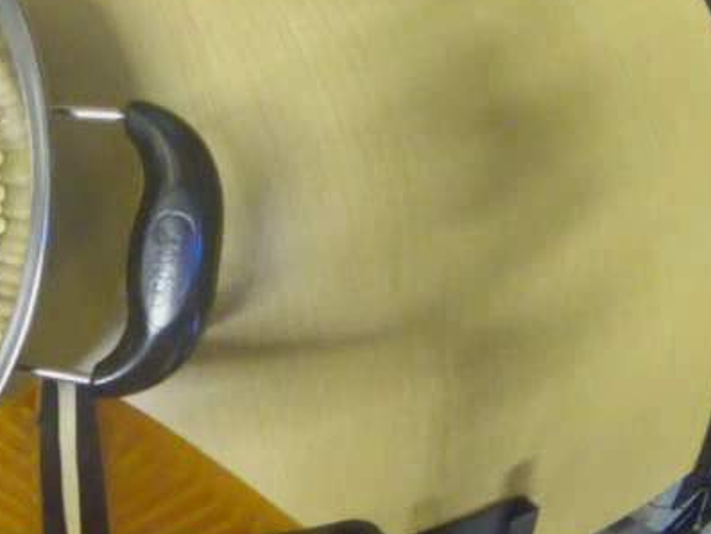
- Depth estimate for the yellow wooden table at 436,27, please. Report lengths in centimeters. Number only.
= 21.4
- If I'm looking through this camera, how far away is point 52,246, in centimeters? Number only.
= 18.8
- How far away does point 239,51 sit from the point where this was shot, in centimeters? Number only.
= 19.8
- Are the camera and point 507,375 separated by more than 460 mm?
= No.
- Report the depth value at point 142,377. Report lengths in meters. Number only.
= 0.131
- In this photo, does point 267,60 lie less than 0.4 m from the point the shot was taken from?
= Yes.
